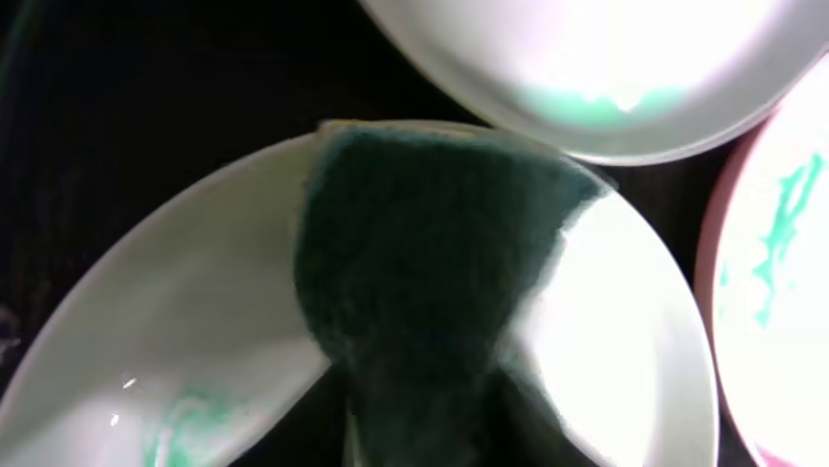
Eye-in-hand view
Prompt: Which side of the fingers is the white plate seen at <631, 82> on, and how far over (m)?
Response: About 0.066 m right, I think.

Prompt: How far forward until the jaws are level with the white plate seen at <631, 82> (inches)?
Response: About 2.5 in.

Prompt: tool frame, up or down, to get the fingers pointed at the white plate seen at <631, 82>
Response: Go up.

